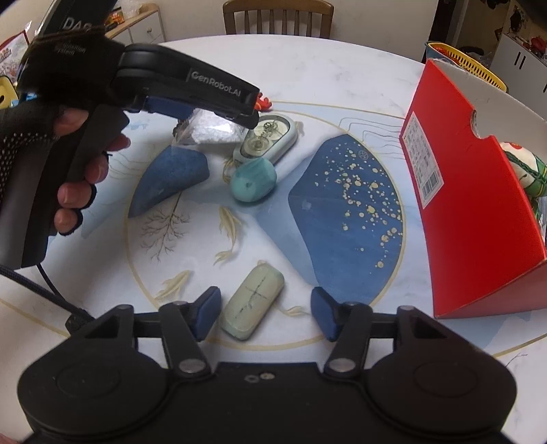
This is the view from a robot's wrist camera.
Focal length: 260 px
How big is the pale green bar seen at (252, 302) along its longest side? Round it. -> Approximately 5 centimeters
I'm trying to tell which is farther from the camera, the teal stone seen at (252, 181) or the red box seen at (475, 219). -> The teal stone
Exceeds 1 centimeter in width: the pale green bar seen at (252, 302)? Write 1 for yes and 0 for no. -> 1
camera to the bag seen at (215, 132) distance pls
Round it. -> Approximately 22 centimeters
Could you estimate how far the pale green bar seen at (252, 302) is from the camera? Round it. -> Approximately 15 centimeters
